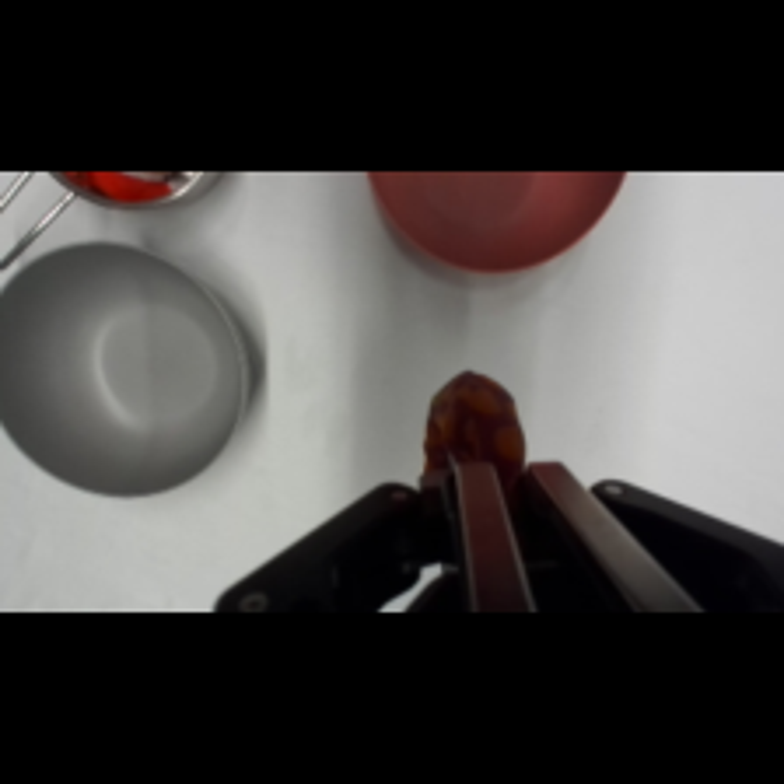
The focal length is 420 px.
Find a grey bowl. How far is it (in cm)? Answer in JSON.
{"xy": [120, 365], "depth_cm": 34.3}
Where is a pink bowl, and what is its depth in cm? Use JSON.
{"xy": [495, 215], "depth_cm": 33.1}
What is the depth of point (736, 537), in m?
0.088
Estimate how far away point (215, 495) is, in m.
0.369
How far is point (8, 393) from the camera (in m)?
0.298
